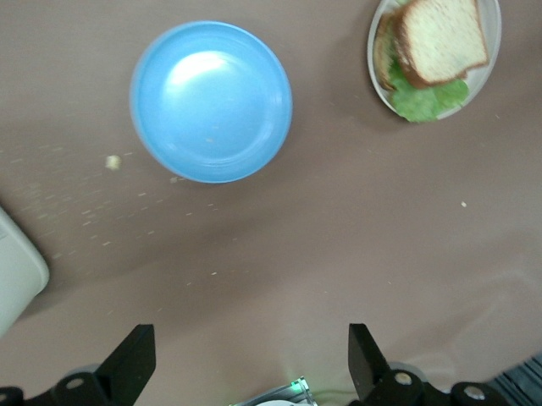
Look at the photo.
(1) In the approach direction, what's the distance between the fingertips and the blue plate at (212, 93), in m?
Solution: About 0.281m, forward only.
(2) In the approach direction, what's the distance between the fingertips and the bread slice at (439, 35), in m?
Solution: About 0.265m, forward only.
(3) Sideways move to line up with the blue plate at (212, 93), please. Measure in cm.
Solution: That's 7.1cm left.
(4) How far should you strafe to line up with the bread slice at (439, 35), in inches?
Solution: 8.5in right or so.
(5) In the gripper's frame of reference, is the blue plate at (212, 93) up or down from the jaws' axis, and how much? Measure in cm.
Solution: Move the gripper 18.6cm up.
